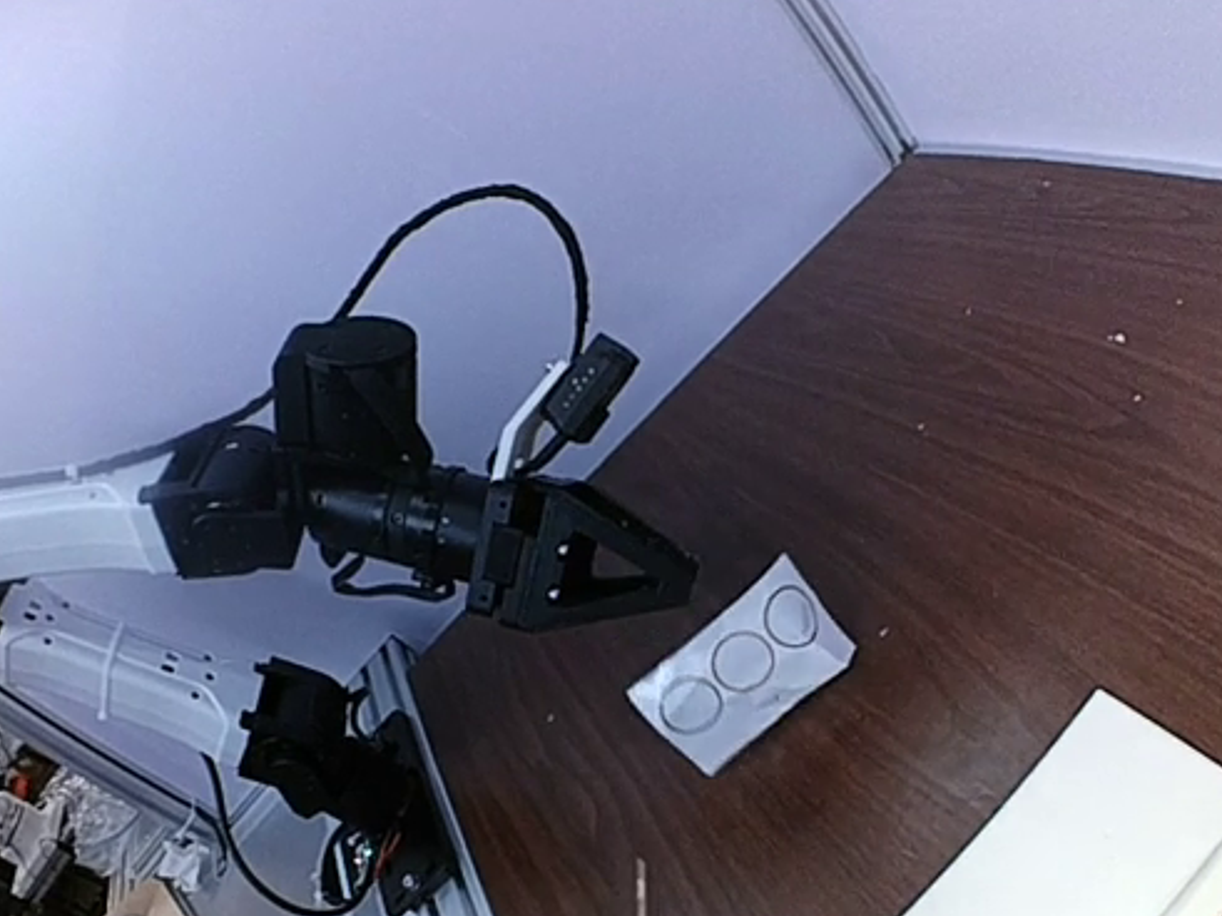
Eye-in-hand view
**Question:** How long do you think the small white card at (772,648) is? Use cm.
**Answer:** 10.6 centimetres

